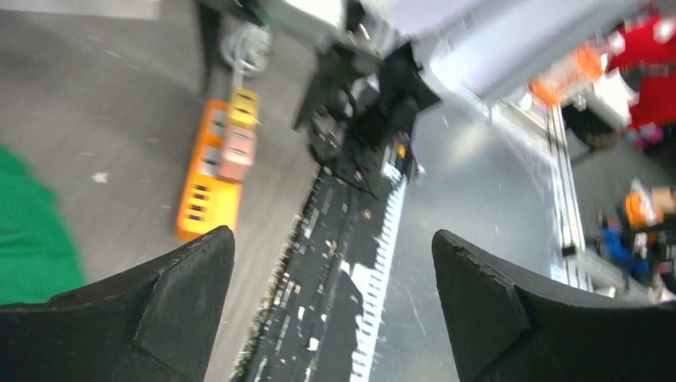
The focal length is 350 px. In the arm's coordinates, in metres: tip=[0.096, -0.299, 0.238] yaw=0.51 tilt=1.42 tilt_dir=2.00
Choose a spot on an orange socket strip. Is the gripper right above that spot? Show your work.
Orange socket strip: at (210, 200)
Where the gripper would land: (221, 319)
Error right in the image ≈ -0.034 m
Error up in the image ≈ 0.101 m
Image right, in the arm's axes = (cos(yaw), sin(yaw)) = (cos(0.51), sin(0.51)) = (0.873, 0.488)
Image up, in the arm's axes = (-sin(yaw), cos(yaw)) = (-0.488, 0.873)
Move = error right · image right + error up · image up = -0.034 · (0.873, 0.488) + 0.101 · (-0.488, 0.873) = (-0.079, 0.072) m
Goal = tip + move = (0.096, -0.299) + (-0.079, 0.072) = (0.017, -0.227) m
Length of the move = √((-0.079)² + 0.072²) = 0.107 m
Lined up (within 0.02 m)? 0.107 ≥ 0.02, so no
